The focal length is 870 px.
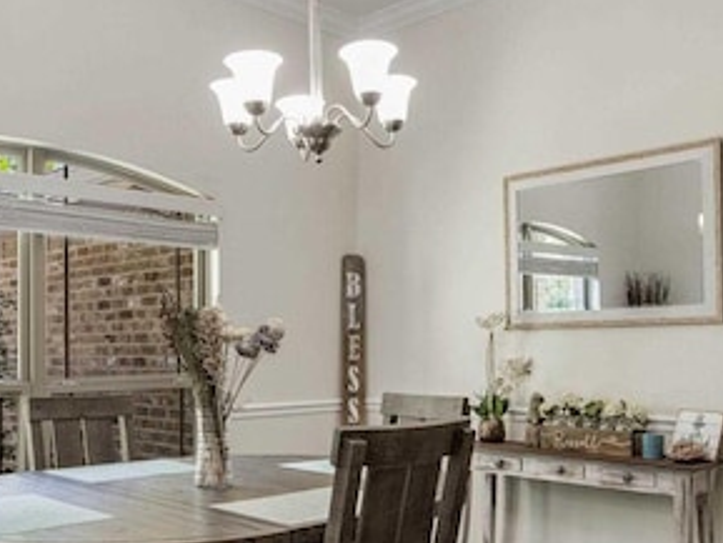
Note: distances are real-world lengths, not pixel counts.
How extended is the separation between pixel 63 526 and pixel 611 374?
247 centimetres

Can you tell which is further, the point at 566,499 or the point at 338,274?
the point at 338,274

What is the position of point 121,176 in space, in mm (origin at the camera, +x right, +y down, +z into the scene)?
(-1073, -414, 3930)

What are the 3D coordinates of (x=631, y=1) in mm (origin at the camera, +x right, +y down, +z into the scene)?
(1132, -1118, 3827)

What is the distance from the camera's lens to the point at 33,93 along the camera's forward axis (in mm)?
3551

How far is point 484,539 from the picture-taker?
4.10m

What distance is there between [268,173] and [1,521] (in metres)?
2.61

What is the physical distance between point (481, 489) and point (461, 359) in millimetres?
645

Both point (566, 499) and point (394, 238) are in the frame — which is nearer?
point (566, 499)

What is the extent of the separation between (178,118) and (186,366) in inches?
70.5

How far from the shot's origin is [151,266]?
413 centimetres

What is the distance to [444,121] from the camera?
4.50 m

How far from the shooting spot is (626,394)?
3.70 m

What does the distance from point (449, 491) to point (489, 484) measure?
6.76 ft

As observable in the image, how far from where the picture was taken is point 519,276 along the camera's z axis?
13.5 feet

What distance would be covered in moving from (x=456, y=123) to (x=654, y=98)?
1034 millimetres

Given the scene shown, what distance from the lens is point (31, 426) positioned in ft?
10.2

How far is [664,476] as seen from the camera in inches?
125

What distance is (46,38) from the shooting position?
143 inches

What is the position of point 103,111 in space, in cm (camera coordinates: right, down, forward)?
(-110, -67, 379)
